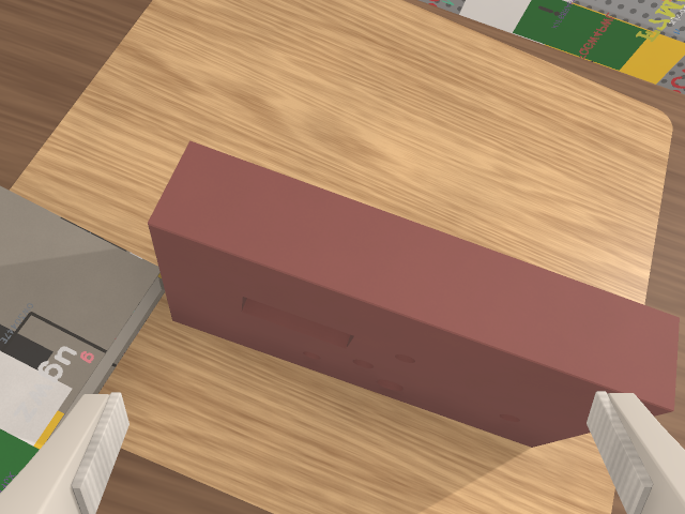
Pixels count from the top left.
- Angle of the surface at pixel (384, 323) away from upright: 0 degrees
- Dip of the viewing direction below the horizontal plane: 64 degrees
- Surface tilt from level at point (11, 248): 0 degrees
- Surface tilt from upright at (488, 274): 90 degrees
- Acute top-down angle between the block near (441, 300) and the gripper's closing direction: 17 degrees
